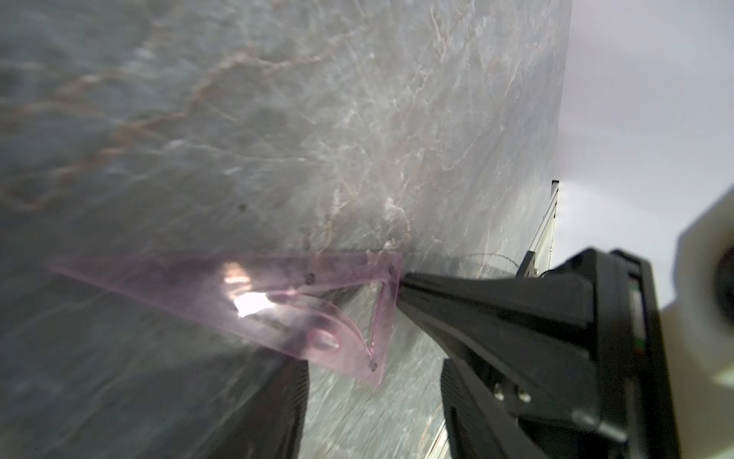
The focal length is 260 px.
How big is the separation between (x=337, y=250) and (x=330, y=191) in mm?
22

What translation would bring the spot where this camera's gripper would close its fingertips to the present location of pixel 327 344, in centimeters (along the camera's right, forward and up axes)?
(-1.7, 1.1, 0.5)

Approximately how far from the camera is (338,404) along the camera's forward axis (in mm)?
118

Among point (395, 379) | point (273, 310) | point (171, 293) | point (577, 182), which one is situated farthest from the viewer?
point (577, 182)

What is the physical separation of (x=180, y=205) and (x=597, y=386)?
0.129m

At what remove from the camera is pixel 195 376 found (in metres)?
0.071

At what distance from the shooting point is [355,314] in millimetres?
116

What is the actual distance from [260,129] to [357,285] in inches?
2.74

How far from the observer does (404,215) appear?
5.21 inches

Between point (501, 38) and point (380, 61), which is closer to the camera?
point (380, 61)

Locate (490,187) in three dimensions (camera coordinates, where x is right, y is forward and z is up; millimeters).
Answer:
(105, 220, 31)

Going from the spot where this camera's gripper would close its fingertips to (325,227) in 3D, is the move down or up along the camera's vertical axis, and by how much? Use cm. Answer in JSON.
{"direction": "up", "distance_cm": 5.0}

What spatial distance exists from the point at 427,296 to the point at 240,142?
0.091m

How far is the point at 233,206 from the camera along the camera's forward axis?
7.1 cm

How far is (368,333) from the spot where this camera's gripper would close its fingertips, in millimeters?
30

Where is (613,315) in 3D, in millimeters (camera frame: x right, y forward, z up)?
(88, 92, -30)

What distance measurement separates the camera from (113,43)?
0.050m

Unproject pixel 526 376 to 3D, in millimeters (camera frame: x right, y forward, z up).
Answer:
(54, 87, -48)

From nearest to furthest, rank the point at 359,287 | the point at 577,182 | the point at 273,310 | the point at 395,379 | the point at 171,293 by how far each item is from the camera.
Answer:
the point at 171,293 < the point at 273,310 < the point at 359,287 < the point at 395,379 < the point at 577,182

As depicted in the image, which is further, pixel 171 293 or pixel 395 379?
pixel 395 379

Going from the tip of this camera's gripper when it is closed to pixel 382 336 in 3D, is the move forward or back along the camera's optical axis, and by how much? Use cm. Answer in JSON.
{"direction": "forward", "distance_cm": 4.0}

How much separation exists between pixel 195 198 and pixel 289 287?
0.127 ft

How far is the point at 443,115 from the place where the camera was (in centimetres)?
14.4

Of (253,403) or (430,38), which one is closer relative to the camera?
(253,403)

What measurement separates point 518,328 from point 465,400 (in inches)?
1.61

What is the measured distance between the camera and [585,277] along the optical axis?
105 mm

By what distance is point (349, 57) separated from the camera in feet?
0.298
